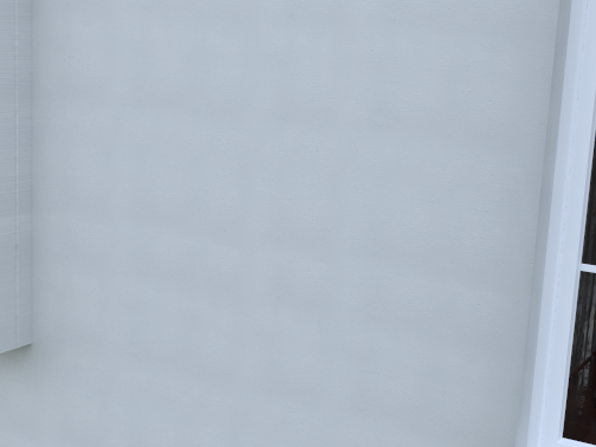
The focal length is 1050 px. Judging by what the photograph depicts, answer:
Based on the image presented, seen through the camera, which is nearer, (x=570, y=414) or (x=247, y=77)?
(x=247, y=77)

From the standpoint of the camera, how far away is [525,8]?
10.7 ft

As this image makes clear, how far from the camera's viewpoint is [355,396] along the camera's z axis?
3.75m

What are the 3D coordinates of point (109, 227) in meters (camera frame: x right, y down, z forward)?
(-0.76, 0.02, 4.21)

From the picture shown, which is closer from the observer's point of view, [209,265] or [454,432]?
[454,432]

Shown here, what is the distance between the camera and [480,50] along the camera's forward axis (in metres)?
3.35

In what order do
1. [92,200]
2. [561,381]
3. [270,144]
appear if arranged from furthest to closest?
[92,200]
[270,144]
[561,381]

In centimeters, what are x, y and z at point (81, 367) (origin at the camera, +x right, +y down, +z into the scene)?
(-91, 60, 439)

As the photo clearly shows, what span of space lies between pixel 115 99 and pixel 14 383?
4.55 feet

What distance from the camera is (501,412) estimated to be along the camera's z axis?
137 inches

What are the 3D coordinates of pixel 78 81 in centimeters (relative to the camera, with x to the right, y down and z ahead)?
(-87, -57, 419)

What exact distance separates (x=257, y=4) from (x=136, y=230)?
1028 mm

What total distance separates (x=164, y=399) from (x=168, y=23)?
1.47m

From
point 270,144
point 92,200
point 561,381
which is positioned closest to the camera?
point 561,381

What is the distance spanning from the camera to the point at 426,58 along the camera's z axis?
344cm

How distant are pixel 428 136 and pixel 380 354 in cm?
79

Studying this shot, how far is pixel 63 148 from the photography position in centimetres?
427

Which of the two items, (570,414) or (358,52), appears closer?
(358,52)

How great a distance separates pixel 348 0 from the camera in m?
3.55

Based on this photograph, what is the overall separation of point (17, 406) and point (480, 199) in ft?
7.75

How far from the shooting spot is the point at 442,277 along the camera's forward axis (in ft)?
11.5

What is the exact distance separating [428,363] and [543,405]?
46 cm

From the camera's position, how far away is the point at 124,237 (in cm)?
418
